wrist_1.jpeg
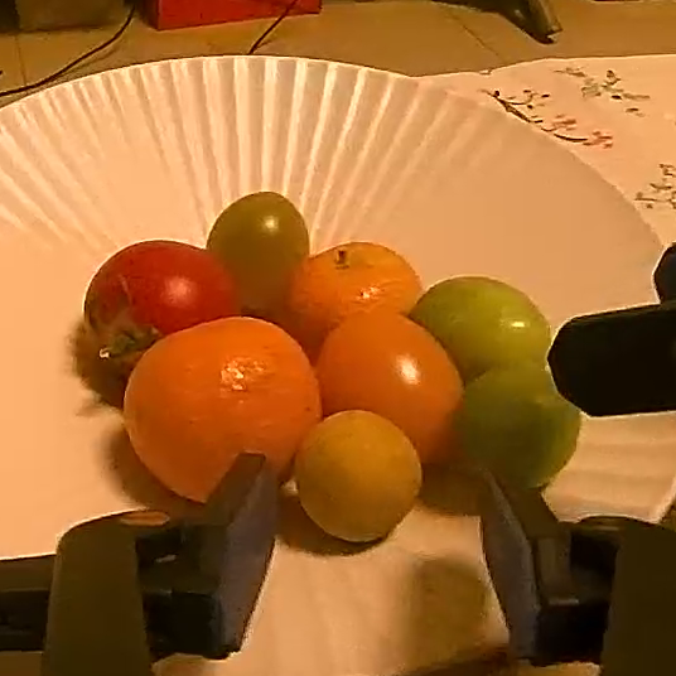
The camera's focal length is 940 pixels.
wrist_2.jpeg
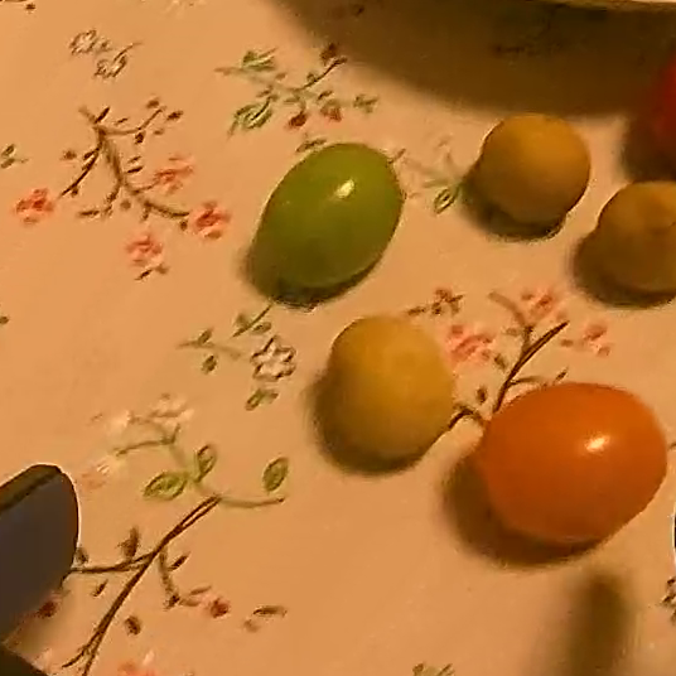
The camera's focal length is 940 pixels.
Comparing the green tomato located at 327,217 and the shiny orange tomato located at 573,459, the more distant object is the green tomato.
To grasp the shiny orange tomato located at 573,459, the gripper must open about 1.4 inches.
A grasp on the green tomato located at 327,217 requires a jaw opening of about 1.1 inches.
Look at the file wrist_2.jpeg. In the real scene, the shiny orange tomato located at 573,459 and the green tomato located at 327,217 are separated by 3.0 inches, point to point.
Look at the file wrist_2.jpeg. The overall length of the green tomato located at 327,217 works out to 1.6 inches.
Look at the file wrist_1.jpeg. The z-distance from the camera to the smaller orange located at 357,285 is 9.1 inches.
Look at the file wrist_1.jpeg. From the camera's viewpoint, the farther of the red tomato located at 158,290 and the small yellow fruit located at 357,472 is the red tomato.
